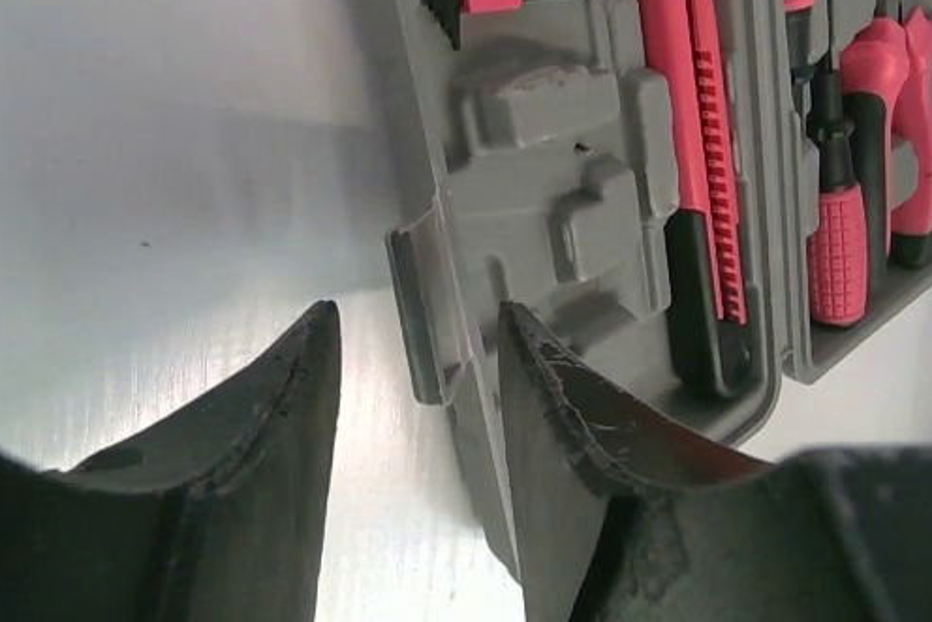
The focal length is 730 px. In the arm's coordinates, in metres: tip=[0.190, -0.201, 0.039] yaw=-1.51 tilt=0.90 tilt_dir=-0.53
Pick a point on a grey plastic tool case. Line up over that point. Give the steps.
Grey plastic tool case: pixel (532, 136)
Where the gripper would land: (417, 323)
Gap right in the image: about 0.040 m
Gap up in the image: about 0.037 m
Image right, in the arm's axes = (cos(yaw), sin(yaw)) = (cos(-1.51), sin(-1.51)) = (0.061, -0.998)
Image up, in the arm's axes = (-sin(yaw), cos(yaw)) = (0.998, 0.061)
Move = gap right * image right + gap up * image up = 0.040 * (0.061, -0.998) + 0.037 * (0.998, 0.061) = (0.039, -0.038) m
Goal = tip + move = (0.190, -0.201) + (0.039, -0.038) = (0.229, -0.239) m
Length of the move = sqrt(0.039^2 + (-0.038)^2) = 0.054 m
Lined up before the move (within 0.02 m)? 0.054 >= 0.02, so no
